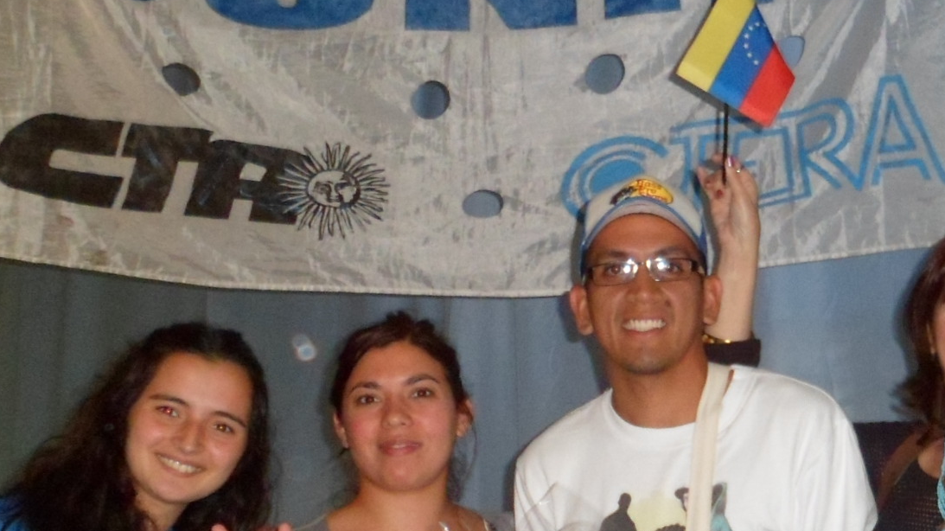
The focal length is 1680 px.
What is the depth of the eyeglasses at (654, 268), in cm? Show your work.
Endpoints: (583, 274), (704, 264)
Physical size ≈ 14.5 cm
Size in pixels = √((704 − 583)² + (274 − 264)²) = 121 px
Depth = focal length × physical size ÷ size in pixels = 1680 × 14.5 ÷ 121 = 201.3 cm
